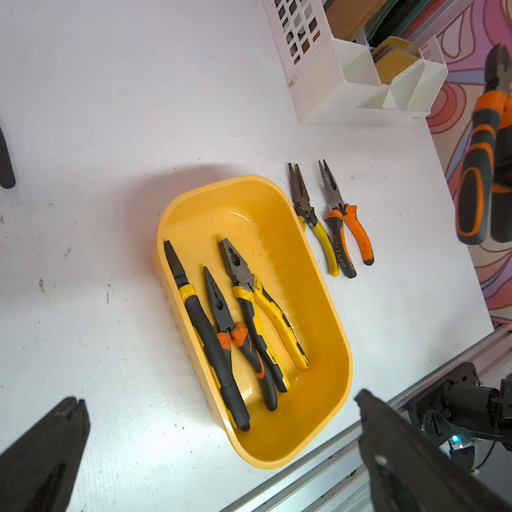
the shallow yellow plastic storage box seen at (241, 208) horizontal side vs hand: right
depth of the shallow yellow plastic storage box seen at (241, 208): 35.0 centimetres
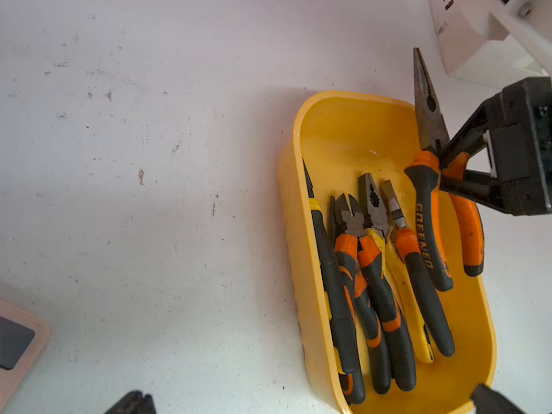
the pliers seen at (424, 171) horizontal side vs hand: right
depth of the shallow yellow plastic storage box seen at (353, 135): 33.1 centimetres
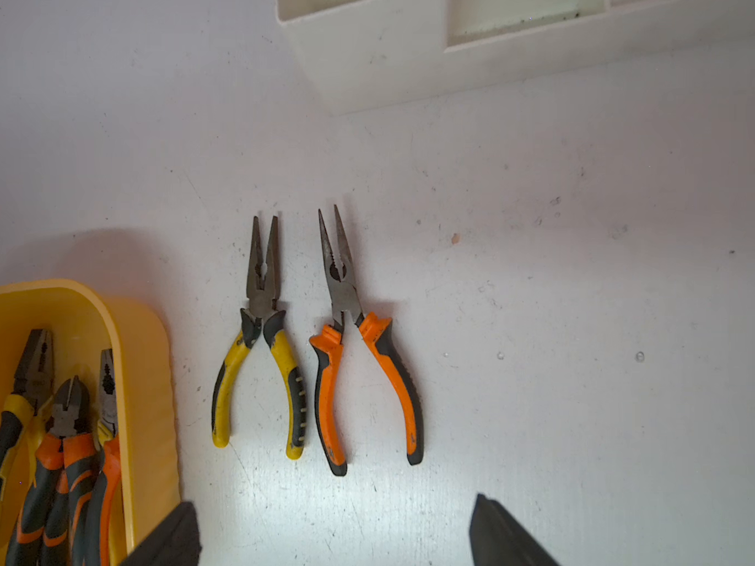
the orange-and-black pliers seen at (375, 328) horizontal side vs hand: right
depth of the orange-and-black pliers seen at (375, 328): 23.9 centimetres
